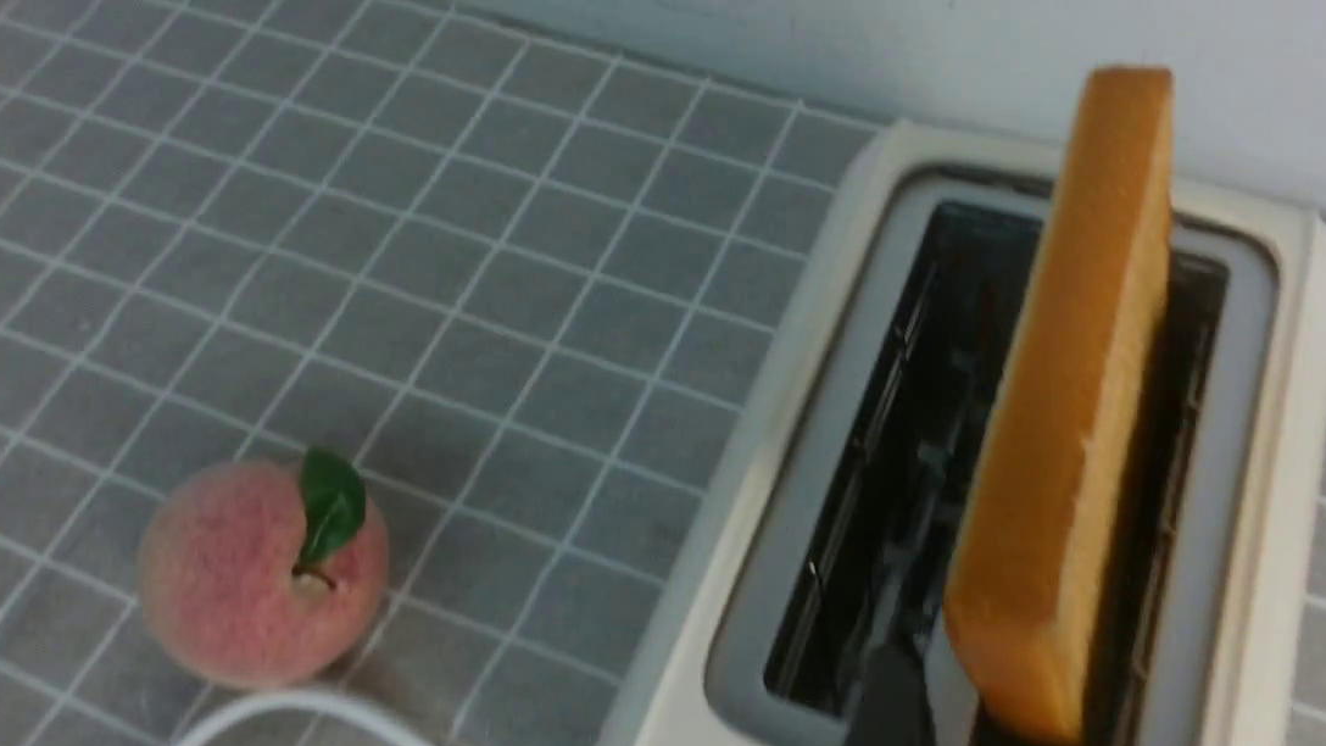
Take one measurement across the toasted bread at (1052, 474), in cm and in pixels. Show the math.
Real span ≈ 13.6 cm
Endpoints: (1004, 730), (1129, 67)
Span in the image = √((1129 - 1004)² + (730 - 67)²) = 675 px
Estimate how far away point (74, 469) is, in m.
0.476
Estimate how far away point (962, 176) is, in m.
0.291
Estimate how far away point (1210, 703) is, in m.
0.216
